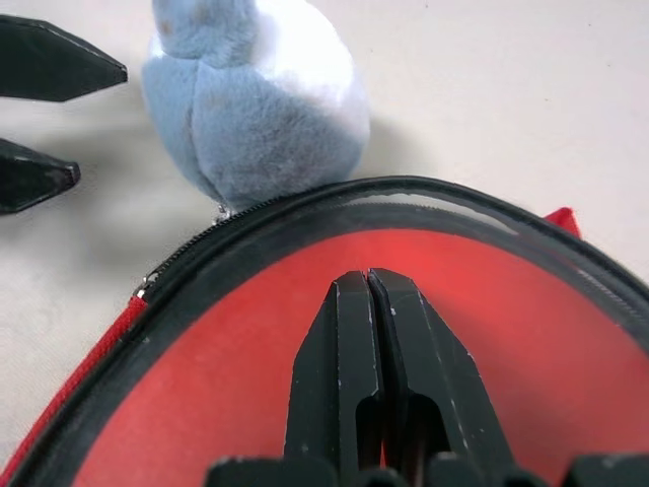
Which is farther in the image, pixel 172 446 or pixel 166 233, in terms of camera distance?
pixel 166 233

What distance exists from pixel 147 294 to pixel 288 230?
47 mm

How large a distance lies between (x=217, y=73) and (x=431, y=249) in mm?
83

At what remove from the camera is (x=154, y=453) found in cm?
9.8

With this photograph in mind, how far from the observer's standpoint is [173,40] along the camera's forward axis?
11.2 centimetres

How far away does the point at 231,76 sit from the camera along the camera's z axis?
110 mm

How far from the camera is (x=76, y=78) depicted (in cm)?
15.5

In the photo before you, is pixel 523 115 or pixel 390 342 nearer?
pixel 390 342

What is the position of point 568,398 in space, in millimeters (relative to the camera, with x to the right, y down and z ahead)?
(68, 42, 108)

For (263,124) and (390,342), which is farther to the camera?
(263,124)

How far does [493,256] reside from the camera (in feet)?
0.431

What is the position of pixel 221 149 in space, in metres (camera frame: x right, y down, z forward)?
(-0.030, -0.028, 0.121)

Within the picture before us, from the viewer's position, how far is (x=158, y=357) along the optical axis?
11.0 cm

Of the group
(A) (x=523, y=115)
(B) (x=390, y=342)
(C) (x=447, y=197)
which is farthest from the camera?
(A) (x=523, y=115)

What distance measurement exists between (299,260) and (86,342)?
0.256 ft

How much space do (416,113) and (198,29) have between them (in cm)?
13.2

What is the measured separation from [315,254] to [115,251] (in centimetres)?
8.3

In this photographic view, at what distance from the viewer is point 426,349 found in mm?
68

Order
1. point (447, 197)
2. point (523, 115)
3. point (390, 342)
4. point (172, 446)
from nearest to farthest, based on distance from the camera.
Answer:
point (390, 342)
point (172, 446)
point (447, 197)
point (523, 115)

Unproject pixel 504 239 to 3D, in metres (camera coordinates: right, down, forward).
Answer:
(0.063, -0.001, 0.136)

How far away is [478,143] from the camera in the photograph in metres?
0.196

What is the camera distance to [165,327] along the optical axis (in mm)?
114

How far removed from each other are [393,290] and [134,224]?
0.121 metres
